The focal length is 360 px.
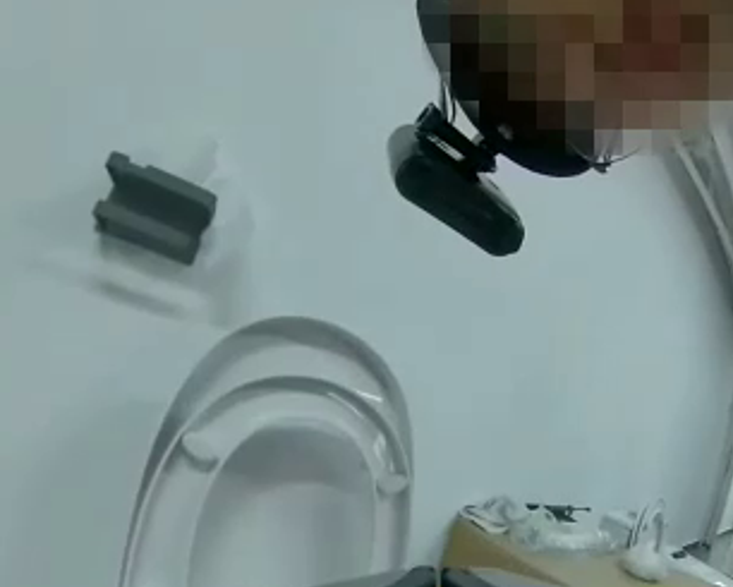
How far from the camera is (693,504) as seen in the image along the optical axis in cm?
169.6

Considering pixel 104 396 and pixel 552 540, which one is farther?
pixel 552 540

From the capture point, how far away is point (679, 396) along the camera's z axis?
1.491 m

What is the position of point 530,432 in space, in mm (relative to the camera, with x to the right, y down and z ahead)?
(472, 391, 917)

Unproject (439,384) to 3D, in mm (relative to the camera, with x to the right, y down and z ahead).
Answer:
(166, 207, 802)

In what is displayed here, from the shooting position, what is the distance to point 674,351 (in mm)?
1474

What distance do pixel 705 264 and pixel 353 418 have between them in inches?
106.00

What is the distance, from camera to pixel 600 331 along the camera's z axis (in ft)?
3.718

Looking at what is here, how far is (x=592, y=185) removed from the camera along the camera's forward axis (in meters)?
1.199

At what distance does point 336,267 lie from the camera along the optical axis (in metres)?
0.726

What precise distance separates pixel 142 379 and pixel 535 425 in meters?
0.975

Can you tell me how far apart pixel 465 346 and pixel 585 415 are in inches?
24.28

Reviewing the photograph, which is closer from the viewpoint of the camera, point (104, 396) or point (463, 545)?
point (104, 396)

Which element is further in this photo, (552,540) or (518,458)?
(518,458)

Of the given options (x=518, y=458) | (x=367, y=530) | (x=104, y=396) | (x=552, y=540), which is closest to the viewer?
(x=367, y=530)

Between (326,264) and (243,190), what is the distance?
202 millimetres

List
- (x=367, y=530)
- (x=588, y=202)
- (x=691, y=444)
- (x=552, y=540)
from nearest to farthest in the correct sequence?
1. (x=367, y=530)
2. (x=552, y=540)
3. (x=588, y=202)
4. (x=691, y=444)

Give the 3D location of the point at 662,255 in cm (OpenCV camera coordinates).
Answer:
(142.8, -26.8, 146.5)

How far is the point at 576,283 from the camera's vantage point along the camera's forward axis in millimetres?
1083

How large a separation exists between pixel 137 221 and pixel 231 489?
0.404 metres

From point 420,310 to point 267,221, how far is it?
36.3cm

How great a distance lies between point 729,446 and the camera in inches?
92.50

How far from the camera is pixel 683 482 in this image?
1543mm
